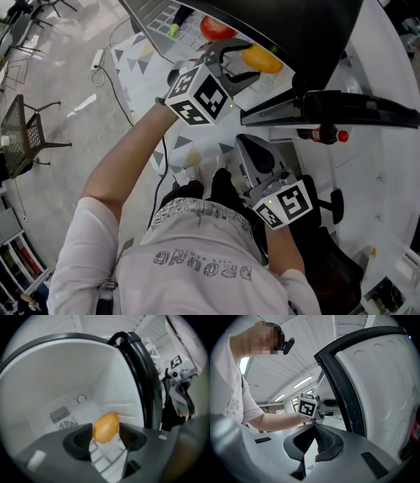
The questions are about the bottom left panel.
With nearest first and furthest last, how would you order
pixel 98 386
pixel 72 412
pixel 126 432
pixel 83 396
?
1. pixel 126 432
2. pixel 98 386
3. pixel 72 412
4. pixel 83 396

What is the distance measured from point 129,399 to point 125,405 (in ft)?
0.061

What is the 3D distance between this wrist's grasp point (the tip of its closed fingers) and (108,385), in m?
0.093

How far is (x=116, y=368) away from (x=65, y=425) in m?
0.267

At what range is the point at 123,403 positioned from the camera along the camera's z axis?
11.8 cm

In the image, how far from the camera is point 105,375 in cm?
12.1

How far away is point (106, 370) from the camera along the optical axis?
4.36 inches

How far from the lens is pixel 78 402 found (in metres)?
0.207

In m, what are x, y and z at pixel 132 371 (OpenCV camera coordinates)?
(0.054, -0.055, 0.085)

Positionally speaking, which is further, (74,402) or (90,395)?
(90,395)

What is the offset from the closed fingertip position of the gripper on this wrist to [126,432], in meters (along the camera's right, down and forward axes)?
(0.025, -0.001, -0.045)

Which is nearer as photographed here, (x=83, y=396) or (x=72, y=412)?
(x=72, y=412)

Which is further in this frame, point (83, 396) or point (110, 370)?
point (83, 396)

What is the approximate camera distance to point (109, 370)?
0.341ft

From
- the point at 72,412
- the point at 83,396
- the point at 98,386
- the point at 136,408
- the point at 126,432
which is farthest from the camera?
the point at 83,396

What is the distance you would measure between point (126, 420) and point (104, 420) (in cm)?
7.6

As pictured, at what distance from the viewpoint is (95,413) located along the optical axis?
23.9 centimetres

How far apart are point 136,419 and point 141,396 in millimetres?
58

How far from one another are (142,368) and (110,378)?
73 millimetres

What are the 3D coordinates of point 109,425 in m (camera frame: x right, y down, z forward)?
(0.008, 0.053, 0.091)

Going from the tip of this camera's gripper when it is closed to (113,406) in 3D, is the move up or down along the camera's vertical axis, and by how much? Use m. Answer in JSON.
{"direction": "up", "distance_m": 0.029}

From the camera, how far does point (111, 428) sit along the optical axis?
9.0cm

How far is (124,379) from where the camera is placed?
0.296 feet

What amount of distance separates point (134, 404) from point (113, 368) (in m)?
0.090

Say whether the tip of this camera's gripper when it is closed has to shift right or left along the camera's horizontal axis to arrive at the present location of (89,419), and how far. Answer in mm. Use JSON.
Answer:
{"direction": "left", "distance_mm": 84}

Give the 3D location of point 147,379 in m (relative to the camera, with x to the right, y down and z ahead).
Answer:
(0.077, -0.036, 0.072)

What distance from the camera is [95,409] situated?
9.57 inches
